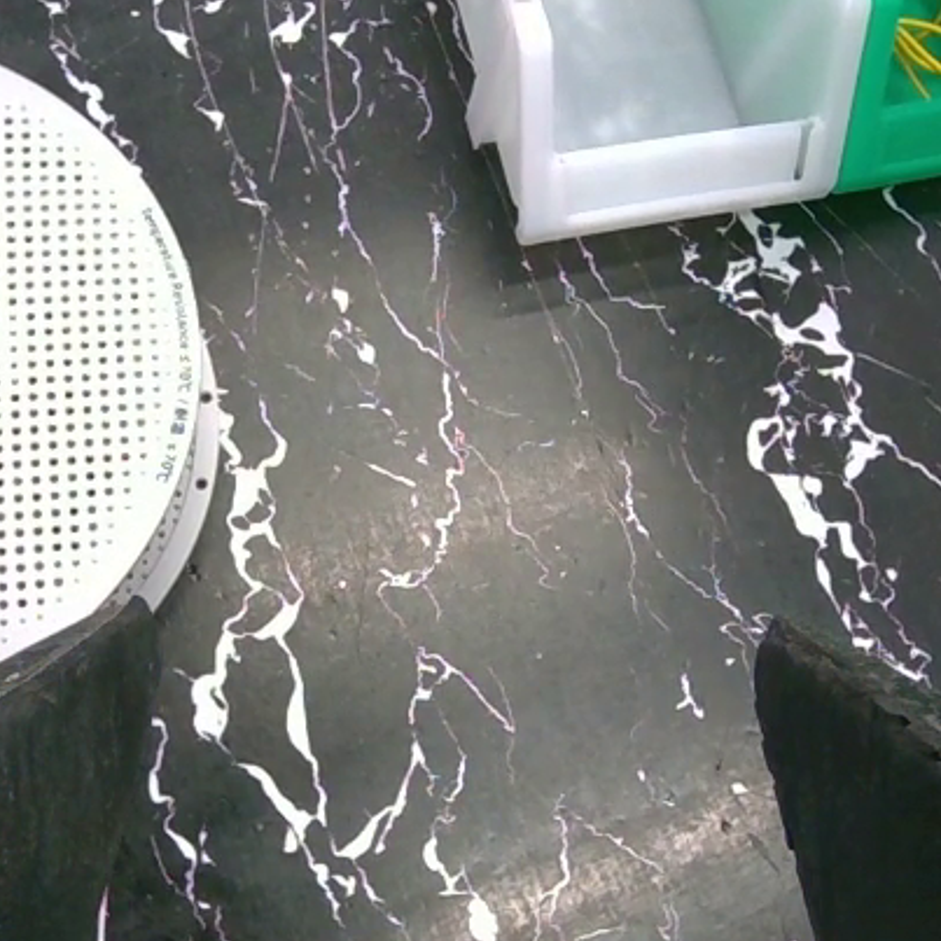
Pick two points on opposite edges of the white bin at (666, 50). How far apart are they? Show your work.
True size ~ 12.9 cm
Edges: (475, 91), (853, 91)
Apparent size = 853 - 475 = 378 px
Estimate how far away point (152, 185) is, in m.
0.357
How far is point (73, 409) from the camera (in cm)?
27.0
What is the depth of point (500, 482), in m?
0.353
